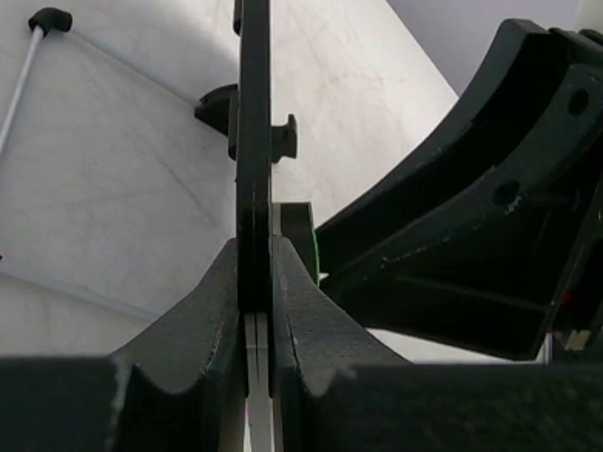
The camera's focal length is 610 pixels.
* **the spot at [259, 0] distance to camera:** 130 mm
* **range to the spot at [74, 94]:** 310 mm
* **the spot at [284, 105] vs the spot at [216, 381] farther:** the spot at [284, 105]
